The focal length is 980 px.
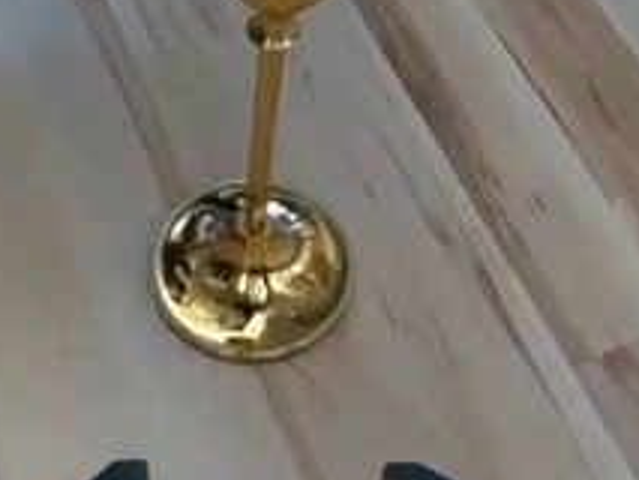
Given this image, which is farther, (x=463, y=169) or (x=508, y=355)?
(x=463, y=169)

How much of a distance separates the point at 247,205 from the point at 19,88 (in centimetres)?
12.0

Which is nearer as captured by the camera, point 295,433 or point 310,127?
point 295,433

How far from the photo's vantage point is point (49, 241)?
1.065 ft

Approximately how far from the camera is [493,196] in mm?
352

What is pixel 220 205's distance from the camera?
327 mm

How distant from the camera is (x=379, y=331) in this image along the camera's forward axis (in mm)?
321

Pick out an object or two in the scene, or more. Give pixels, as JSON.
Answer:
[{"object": "brass candlestick", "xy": [256, 121]}]

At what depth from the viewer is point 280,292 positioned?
12.20 inches

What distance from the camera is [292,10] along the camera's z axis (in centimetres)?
21.0

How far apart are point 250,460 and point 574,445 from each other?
100 mm

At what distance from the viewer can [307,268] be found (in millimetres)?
316

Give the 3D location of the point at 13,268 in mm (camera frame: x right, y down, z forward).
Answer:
(-103, 9, 318)

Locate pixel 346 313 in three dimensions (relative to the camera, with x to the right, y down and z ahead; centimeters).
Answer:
(0.8, 2.4, 32.3)

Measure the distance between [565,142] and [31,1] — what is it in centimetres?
20.7

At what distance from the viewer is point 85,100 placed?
0.355 m

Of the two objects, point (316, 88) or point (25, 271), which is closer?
point (25, 271)

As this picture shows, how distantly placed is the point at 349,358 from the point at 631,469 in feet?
0.301
